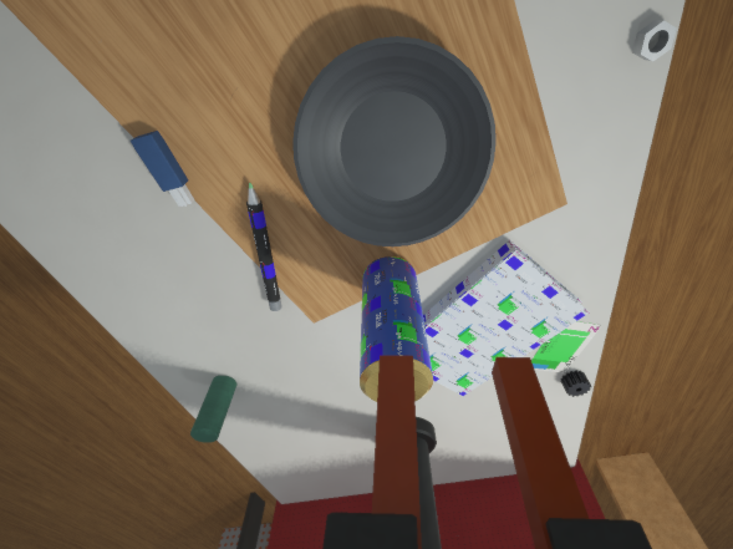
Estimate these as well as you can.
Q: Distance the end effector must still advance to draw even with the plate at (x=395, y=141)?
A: roughly 0.198 m
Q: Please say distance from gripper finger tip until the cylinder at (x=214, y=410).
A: roughly 0.368 m
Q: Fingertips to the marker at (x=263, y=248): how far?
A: roughly 0.238 m
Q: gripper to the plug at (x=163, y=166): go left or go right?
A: left
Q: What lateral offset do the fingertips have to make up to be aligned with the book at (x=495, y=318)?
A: right: 0.086 m
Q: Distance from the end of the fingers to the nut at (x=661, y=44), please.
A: roughly 0.273 m
